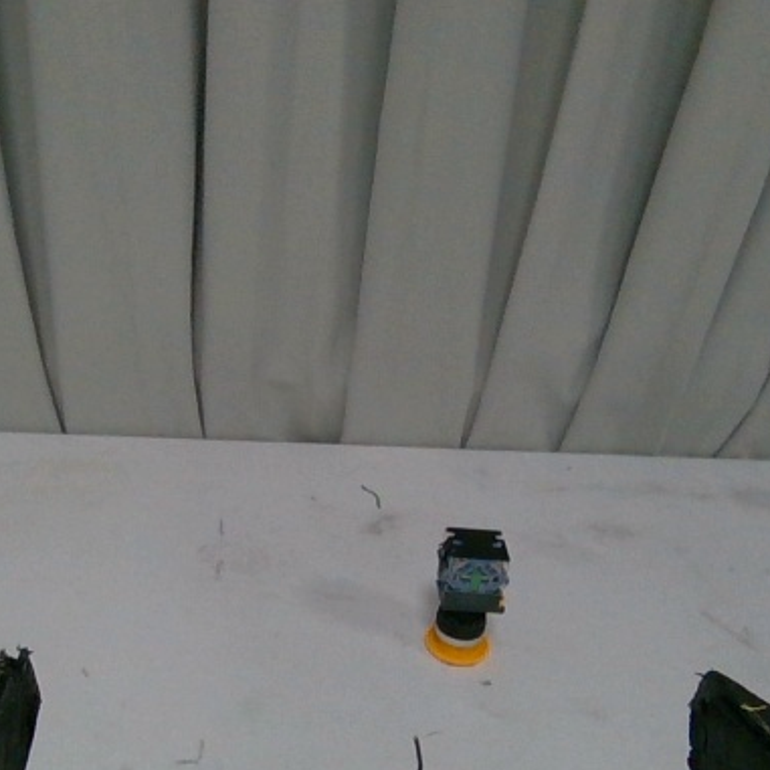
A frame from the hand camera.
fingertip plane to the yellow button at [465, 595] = 28.7 centimetres
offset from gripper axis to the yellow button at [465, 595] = right by 9.7 centimetres / down by 20.6 centimetres
